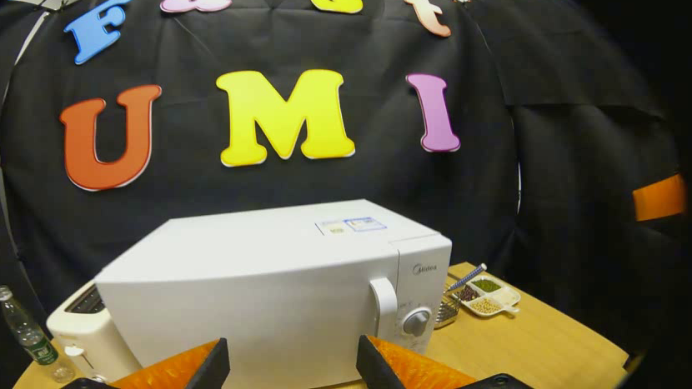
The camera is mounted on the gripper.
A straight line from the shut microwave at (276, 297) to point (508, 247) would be 1088 millimetres long.
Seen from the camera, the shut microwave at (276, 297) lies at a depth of 240 millimetres.
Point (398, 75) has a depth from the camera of 789 millimetres.
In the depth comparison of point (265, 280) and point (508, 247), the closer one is point (265, 280).
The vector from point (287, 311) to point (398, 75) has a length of 833 millimetres.
